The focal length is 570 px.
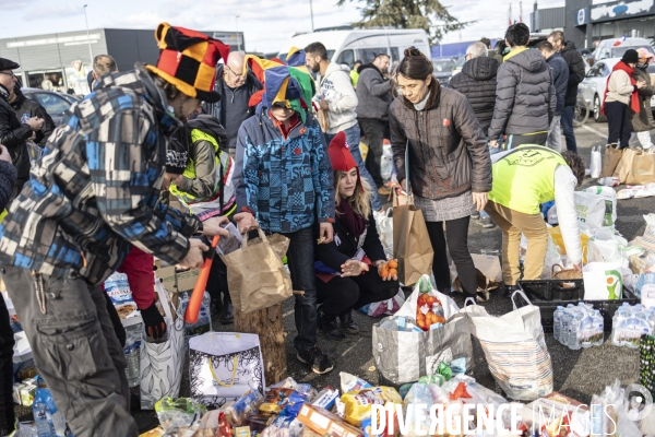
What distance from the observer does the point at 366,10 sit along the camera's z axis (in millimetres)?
29219

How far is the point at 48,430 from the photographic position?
306 cm

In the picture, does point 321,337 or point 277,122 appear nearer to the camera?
point 277,122

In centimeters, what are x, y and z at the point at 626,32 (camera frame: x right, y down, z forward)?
(1863, -1162, 3584)

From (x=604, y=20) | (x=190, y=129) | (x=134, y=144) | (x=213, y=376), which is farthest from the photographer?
(x=604, y=20)

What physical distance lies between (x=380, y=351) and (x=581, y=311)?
4.71 ft

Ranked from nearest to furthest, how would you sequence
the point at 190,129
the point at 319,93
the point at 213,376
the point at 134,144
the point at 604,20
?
the point at 134,144 → the point at 213,376 → the point at 190,129 → the point at 319,93 → the point at 604,20

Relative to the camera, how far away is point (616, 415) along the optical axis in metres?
2.60

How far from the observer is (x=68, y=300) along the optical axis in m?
2.04

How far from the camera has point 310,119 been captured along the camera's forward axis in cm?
340

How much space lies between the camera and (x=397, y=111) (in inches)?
157

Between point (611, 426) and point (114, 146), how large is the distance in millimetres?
2379

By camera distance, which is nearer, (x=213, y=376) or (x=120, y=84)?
(x=120, y=84)

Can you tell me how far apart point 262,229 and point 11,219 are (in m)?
1.62

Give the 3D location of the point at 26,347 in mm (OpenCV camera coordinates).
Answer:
(-1896, 816, 3621)

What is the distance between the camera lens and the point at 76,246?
2.02 meters

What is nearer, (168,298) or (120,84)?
(120,84)

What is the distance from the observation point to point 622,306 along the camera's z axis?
3736mm

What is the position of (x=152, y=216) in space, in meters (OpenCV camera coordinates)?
(-0.60, -0.01, 1.97)

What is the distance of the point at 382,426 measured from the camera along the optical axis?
265 cm

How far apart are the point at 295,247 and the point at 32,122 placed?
3145 mm

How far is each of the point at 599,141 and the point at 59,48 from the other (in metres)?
34.0

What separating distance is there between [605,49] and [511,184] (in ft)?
47.6
